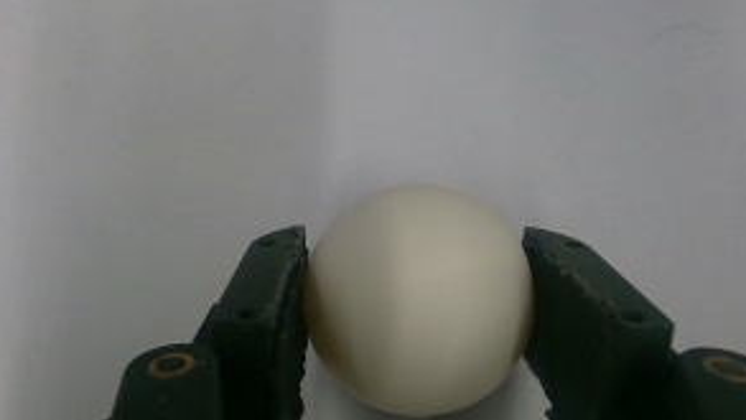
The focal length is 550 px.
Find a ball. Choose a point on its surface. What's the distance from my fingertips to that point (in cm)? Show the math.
Where the fingertips would meet: at (413, 273), depth ≈ 11.4 cm
Ball: at (421, 314), depth ≈ 7.4 cm
Forward = object depth - fingertip depth = 7.4 - 11.4 = -4.0 cm
Right of the fingertips ≈ -0.2 cm
Down from the fingertips ≈ 0.3 cm
Distance = √(forward² + right² + down²) = √((-4.0)² + (-0.2)² + 0.3²) = 4.0 cm
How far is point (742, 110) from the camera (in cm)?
12.2
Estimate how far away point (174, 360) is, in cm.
6.8
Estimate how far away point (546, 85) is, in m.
0.127
